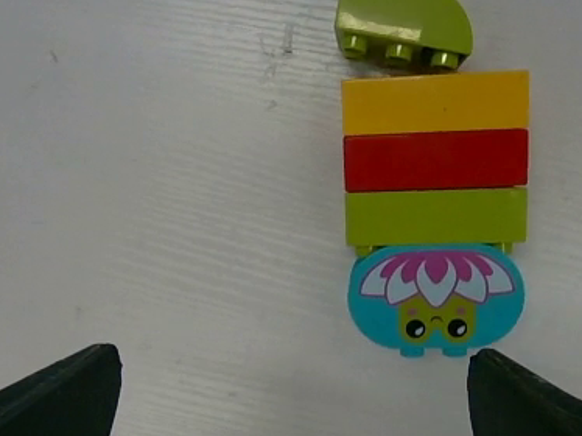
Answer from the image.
I'd like to know the width of the yellow brick located at (450, 101). A rough figure will do. Don't use digits.
Answer:
Two centimetres.
Please estimate the real-world length of the yellow brick located at (450, 101), taking its longest visible dimension. A rough figure will do. Don't use digits.
Answer:
Six centimetres.
